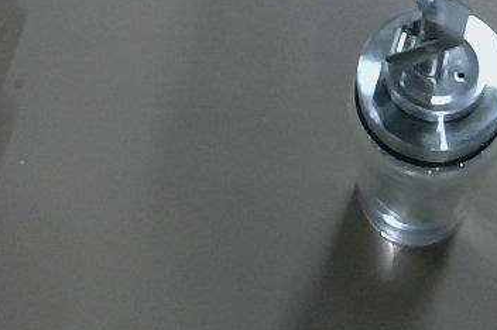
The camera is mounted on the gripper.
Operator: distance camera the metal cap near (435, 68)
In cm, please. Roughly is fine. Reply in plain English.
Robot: The metal cap near (435, 68) sits about 20 cm away.
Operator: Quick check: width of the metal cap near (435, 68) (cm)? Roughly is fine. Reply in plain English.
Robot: Close to 5 cm.
